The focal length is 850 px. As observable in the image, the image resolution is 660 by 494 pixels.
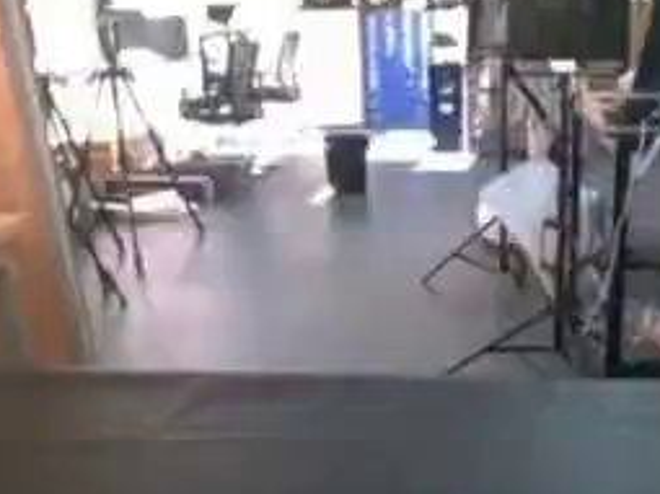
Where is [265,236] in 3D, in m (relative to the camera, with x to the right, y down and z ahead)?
(-0.328, -0.042, 4.507)

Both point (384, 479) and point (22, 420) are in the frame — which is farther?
point (22, 420)

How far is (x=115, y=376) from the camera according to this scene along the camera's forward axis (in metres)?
0.687

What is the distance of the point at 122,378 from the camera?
0.679 m

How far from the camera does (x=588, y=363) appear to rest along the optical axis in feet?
8.091

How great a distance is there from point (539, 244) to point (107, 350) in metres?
1.638

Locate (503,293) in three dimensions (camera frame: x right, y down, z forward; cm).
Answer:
(69.4, 18.8, 332.8)

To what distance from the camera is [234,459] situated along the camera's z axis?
1.752 feet

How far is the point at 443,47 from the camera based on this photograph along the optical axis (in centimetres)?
703.5

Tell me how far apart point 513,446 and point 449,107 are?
21.582 ft

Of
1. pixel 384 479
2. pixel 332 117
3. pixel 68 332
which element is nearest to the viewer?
pixel 384 479

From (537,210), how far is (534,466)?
2.907 metres

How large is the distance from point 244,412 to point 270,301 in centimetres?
288.7

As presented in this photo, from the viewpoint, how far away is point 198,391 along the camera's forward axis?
64.3 cm

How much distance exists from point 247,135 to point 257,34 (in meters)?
0.824

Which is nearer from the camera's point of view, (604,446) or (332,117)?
(604,446)

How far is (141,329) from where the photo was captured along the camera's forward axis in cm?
323.2

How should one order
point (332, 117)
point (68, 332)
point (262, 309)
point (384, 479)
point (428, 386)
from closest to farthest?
point (384, 479) < point (428, 386) < point (68, 332) < point (262, 309) < point (332, 117)

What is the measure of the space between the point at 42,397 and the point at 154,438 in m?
0.133

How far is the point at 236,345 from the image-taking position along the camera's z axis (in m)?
3.007

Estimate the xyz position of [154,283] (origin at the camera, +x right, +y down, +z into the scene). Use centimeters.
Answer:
(-77.0, 17.0, 383.4)

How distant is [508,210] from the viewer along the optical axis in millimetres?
3262

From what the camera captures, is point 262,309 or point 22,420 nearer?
point 22,420
